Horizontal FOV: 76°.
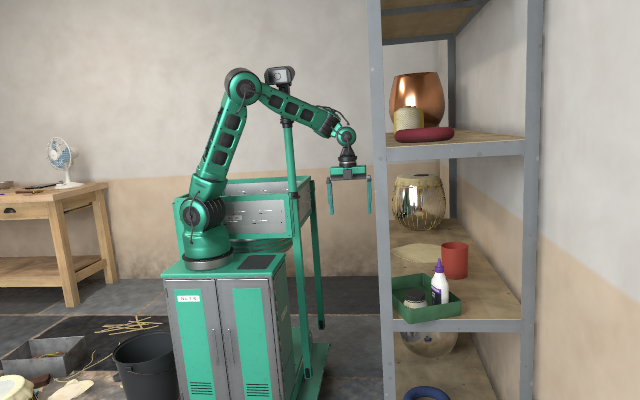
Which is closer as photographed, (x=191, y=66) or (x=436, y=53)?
(x=436, y=53)

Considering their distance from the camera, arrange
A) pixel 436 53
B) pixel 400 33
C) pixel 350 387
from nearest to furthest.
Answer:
pixel 350 387 → pixel 400 33 → pixel 436 53

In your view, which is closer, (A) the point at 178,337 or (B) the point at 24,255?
(A) the point at 178,337

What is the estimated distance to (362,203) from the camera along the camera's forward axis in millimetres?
3256

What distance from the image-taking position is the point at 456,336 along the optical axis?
1.941 metres

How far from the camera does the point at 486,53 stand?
5.408ft

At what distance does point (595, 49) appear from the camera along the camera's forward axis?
0.823 m

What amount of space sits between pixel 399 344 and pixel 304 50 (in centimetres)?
216.8

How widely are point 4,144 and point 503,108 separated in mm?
4030

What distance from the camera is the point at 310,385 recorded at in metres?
1.767

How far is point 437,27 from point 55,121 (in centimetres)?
316.6

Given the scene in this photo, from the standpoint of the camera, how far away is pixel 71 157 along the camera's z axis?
10.668 feet

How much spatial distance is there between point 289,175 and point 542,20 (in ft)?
2.980

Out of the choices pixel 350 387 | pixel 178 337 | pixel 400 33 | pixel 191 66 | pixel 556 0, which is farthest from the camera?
pixel 191 66

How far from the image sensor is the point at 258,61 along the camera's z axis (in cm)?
316.1

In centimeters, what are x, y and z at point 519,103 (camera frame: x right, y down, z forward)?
(62.0, -30.0, 128.4)

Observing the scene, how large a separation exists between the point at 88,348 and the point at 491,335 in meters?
2.288

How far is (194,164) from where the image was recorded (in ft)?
11.133

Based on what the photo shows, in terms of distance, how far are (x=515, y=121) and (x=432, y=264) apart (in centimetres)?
67.9

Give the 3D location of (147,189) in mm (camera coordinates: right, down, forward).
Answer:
(-1460, -89, 3496)

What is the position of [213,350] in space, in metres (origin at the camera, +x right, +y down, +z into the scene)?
(-0.374, 0.528, 1.449)

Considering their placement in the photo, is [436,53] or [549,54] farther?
[436,53]

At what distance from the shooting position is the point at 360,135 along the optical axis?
3.158 meters
